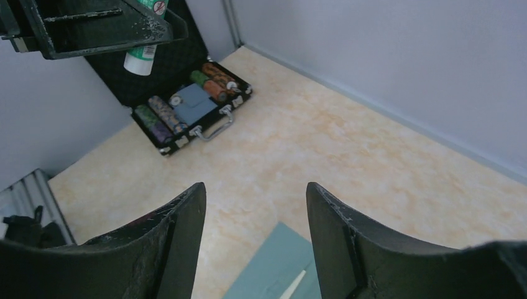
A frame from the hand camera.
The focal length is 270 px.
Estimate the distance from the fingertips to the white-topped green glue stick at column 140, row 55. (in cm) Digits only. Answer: 13.4
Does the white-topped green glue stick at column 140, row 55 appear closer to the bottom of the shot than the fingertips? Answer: no
